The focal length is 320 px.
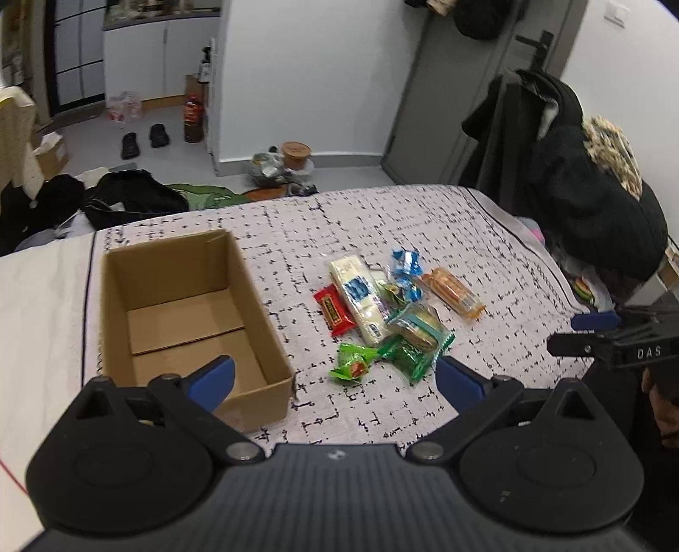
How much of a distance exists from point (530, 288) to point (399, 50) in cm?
135.2

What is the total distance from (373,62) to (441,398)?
1497mm

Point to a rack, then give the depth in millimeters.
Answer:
[564, 170], 524 millimeters

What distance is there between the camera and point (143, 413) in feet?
0.252

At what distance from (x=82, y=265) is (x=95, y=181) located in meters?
1.246

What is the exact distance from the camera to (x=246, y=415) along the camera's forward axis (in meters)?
0.245

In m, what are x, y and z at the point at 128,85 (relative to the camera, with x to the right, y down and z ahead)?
(-1.551, -1.478, 1.637)

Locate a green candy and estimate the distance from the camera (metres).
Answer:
[354,367], 0.340 metres

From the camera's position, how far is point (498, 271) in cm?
52.0

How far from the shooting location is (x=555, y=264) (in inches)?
22.02

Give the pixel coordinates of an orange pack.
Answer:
(453, 292)

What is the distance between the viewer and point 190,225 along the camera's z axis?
18.56 inches

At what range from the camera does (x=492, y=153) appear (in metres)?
0.672

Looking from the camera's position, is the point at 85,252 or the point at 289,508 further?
the point at 85,252

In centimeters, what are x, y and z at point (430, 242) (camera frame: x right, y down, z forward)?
(17.1, -7.3, 55.1)

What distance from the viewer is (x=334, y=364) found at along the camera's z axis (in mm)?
365

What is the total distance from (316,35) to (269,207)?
3.478ft

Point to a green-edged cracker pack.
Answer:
(417, 336)

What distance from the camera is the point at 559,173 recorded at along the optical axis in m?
0.530

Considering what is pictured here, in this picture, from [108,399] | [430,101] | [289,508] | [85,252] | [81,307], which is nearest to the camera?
[289,508]

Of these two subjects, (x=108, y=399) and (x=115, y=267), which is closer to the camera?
(x=108, y=399)

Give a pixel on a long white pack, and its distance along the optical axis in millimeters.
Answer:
[359, 292], 395 millimeters

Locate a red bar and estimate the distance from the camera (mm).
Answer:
(335, 315), 398 mm
